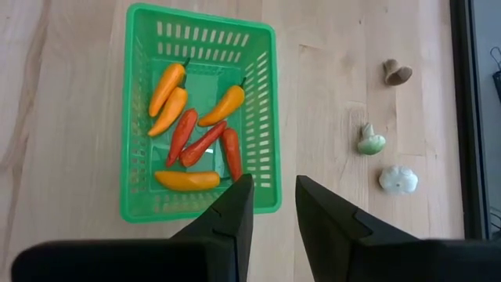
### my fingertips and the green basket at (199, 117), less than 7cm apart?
No

